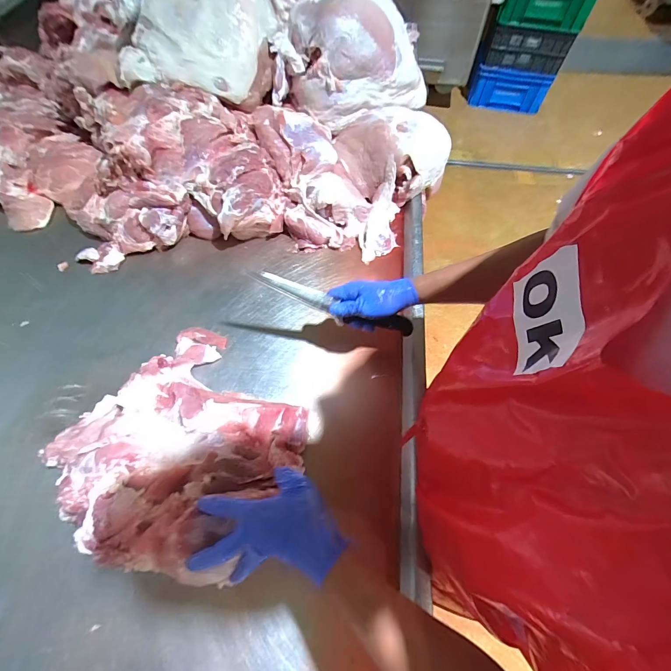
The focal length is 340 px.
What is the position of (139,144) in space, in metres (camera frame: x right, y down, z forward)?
(-0.381, -0.371, 0.657)

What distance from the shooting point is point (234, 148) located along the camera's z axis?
72.4cm

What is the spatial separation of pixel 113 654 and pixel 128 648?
1.8cm

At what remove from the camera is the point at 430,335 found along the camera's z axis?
1.58m

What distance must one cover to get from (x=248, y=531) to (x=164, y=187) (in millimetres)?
672

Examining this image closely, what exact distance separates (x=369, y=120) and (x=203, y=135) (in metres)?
0.41

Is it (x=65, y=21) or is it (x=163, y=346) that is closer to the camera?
(x=163, y=346)

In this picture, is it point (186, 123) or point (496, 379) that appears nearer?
point (496, 379)

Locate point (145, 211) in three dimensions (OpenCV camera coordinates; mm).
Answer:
(-394, -257, 702)

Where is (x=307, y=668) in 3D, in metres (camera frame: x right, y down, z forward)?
(-0.036, 0.428, 0.434)

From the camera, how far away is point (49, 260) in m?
0.72

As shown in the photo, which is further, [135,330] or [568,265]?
[135,330]

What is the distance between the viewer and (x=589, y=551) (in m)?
0.18

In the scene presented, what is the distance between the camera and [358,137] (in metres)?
0.83

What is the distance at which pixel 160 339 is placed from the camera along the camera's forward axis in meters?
0.64

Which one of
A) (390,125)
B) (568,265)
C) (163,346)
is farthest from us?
(390,125)

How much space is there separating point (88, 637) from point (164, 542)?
180 mm

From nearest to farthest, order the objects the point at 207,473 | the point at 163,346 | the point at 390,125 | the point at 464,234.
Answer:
the point at 207,473, the point at 163,346, the point at 390,125, the point at 464,234

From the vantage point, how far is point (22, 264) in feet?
2.33

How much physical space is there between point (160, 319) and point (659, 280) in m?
0.71

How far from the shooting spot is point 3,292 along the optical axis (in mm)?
680

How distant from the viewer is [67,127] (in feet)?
2.87

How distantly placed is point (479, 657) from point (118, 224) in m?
0.88
